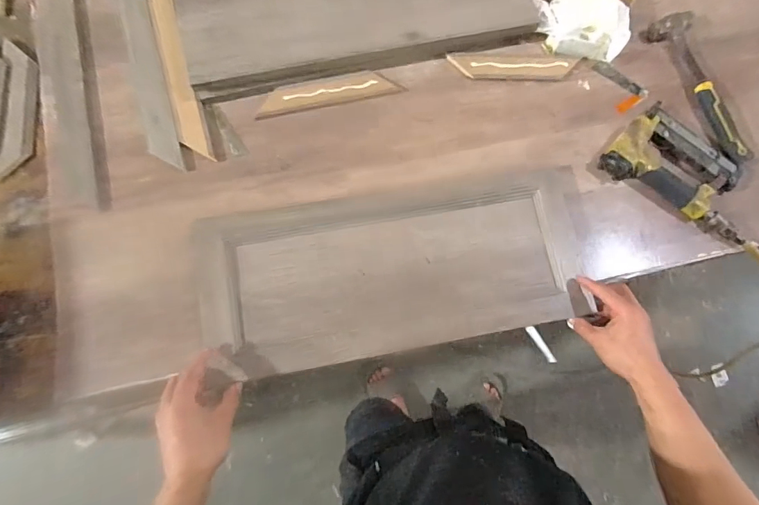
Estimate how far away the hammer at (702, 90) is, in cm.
67.7
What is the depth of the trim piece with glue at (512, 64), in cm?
67.7
